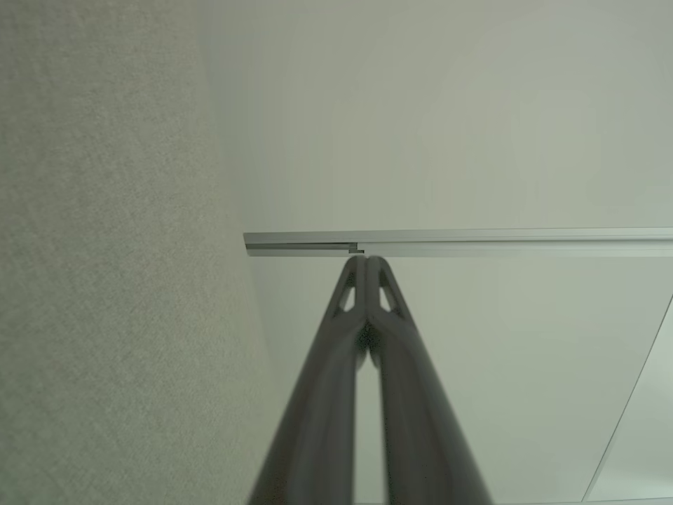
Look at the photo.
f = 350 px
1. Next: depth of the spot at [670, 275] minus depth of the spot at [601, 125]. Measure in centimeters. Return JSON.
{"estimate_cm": 9.5}
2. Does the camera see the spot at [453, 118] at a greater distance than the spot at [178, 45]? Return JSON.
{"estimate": true}
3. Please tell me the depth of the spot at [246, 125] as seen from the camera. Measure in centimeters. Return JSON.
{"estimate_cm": 64.8}
